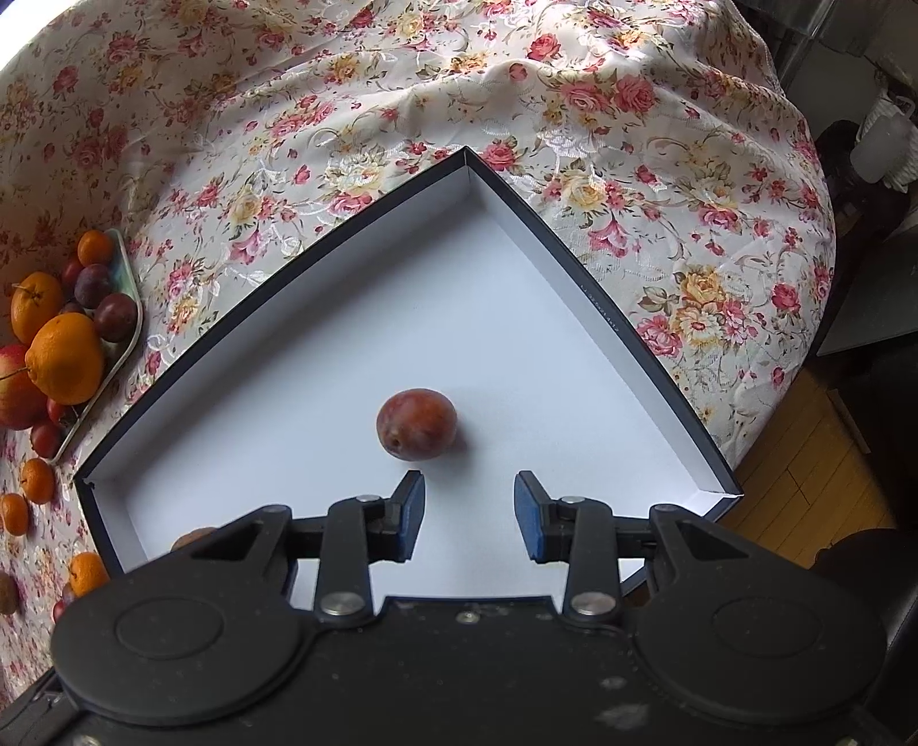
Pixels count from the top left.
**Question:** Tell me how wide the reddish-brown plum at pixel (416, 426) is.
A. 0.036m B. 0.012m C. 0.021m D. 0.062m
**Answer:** A.

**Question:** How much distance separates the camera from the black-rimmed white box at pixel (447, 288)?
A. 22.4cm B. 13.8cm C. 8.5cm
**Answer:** A.

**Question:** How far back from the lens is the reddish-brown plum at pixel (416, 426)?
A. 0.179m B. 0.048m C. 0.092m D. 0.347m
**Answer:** A.

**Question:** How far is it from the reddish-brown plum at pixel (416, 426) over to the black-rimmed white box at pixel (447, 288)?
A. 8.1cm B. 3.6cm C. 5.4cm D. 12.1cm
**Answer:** A.

